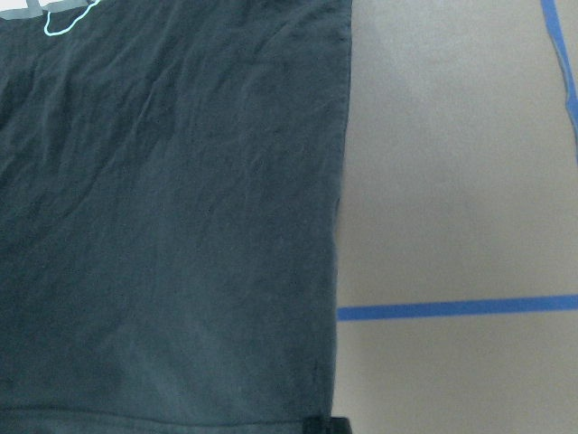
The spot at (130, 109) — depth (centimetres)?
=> 37.0
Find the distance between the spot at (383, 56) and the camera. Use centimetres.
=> 34.3
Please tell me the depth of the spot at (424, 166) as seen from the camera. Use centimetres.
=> 31.5
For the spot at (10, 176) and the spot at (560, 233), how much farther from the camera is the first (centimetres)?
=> 9.2
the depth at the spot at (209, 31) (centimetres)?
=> 37.4
